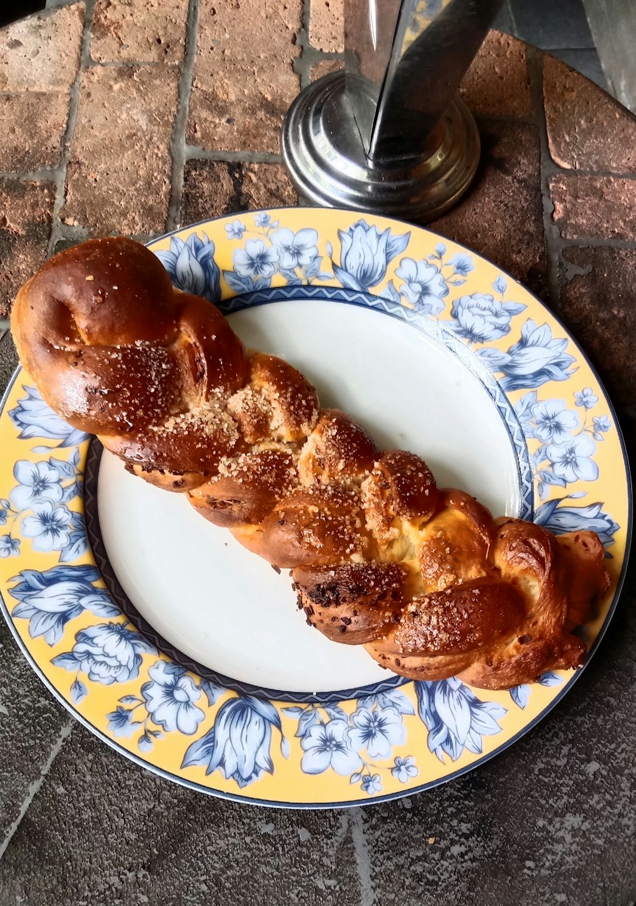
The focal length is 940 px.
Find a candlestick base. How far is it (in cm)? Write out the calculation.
Pixel: (368, 179)
Endpoints: (281, 140), (471, 179)
Size in pixels = √((471 − 281)² + (179 − 140)²) = 194 px
Real size ≈ 9.3 cm
Depth = focal length × real size ÷ size in pixels = 940 × 9.3 ÷ 194 = 45.1 cm
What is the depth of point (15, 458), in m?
0.404
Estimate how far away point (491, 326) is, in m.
0.426
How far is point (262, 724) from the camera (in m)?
0.385
